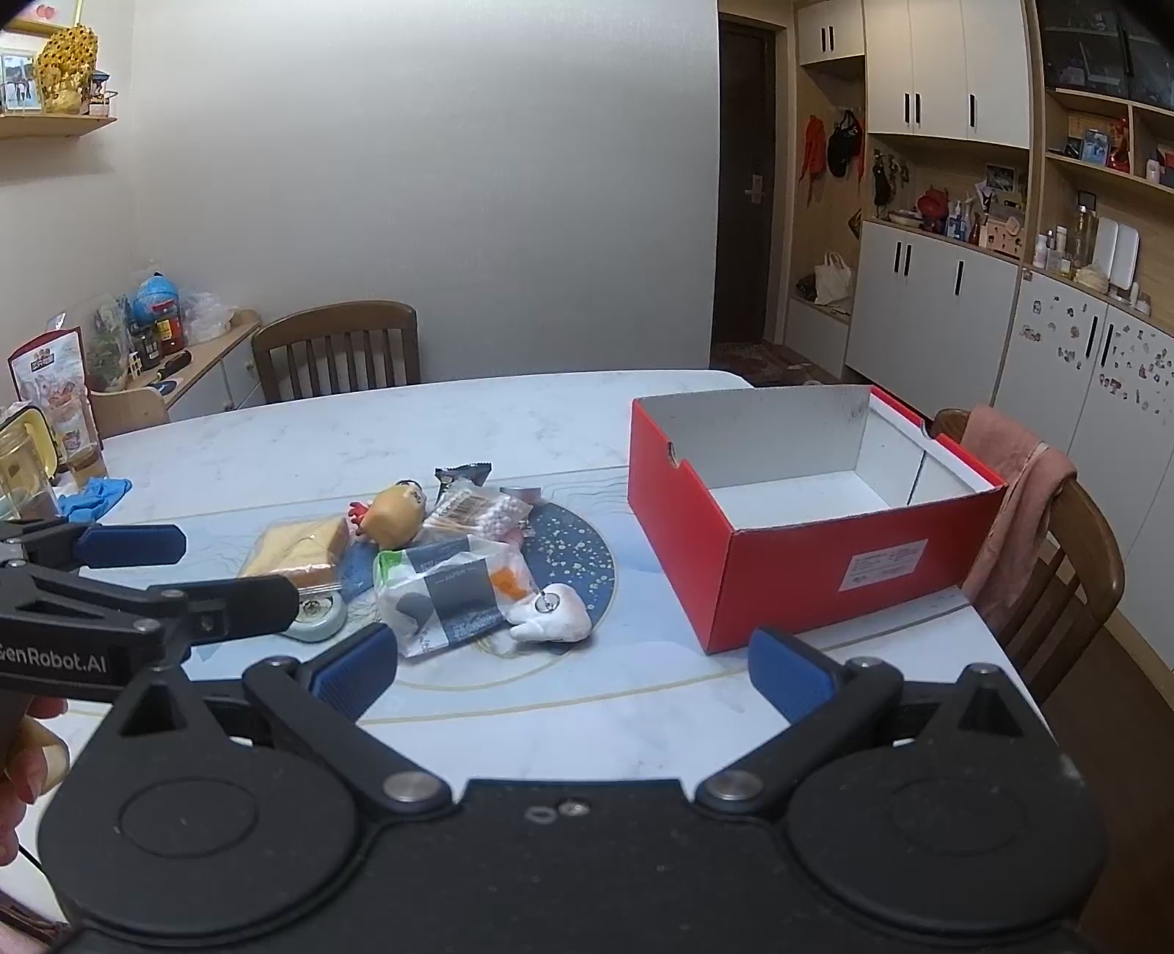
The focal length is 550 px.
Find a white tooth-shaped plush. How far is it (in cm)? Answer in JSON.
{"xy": [556, 614], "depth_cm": 38.0}
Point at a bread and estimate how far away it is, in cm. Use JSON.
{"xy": [307, 551], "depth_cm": 40.8}
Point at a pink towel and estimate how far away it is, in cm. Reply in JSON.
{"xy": [1033, 468], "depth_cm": 56.1}
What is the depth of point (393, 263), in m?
1.292
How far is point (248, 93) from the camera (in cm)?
92.4
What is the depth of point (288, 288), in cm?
125.1
